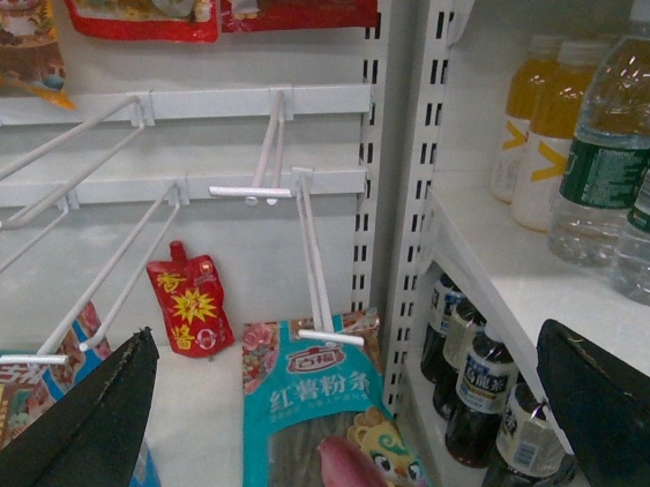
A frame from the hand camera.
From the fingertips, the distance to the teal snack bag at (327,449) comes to 16.8 in.
